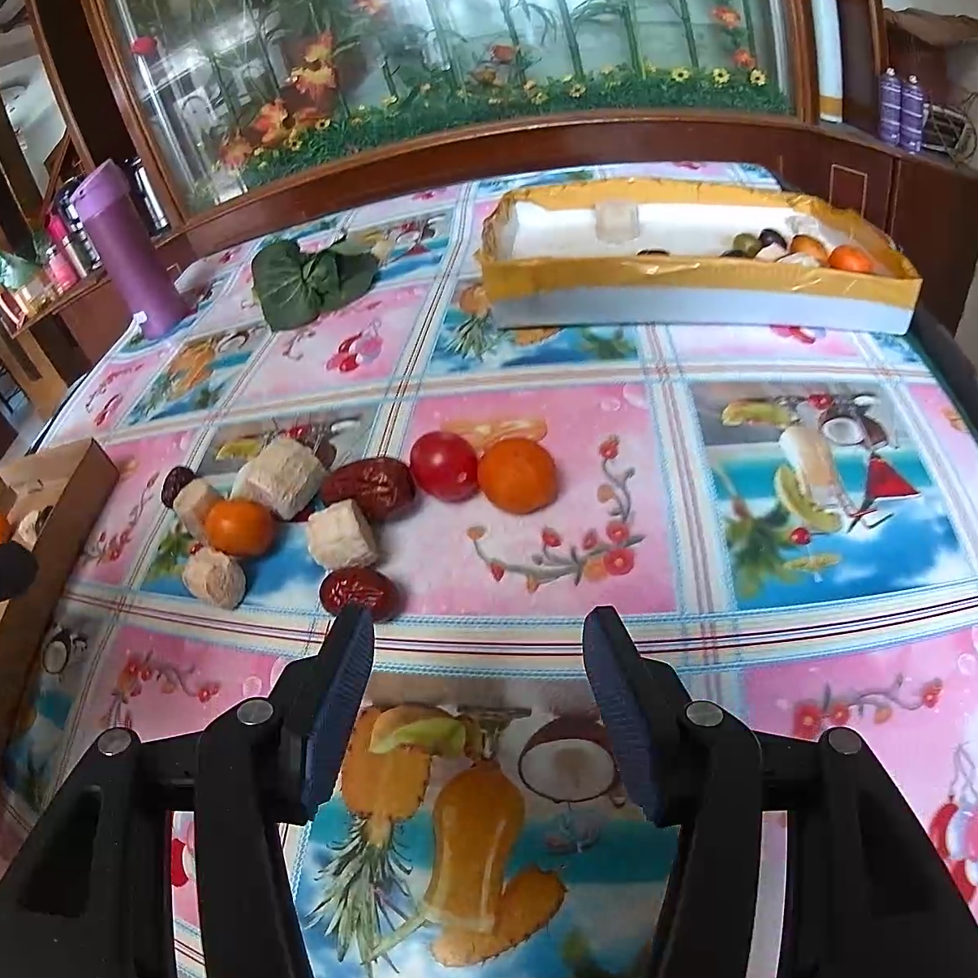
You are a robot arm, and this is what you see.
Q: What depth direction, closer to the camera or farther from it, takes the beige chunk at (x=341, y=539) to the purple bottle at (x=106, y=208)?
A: Farther
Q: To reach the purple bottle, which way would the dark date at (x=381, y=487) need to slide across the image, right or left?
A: Left
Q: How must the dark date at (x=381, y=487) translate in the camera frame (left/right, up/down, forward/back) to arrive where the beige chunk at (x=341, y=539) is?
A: 0.013m left / 0.020m down / 0.019m back
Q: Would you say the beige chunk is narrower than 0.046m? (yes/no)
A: Yes
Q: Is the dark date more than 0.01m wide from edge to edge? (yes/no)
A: Yes
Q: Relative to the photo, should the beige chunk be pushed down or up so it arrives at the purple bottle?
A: Up
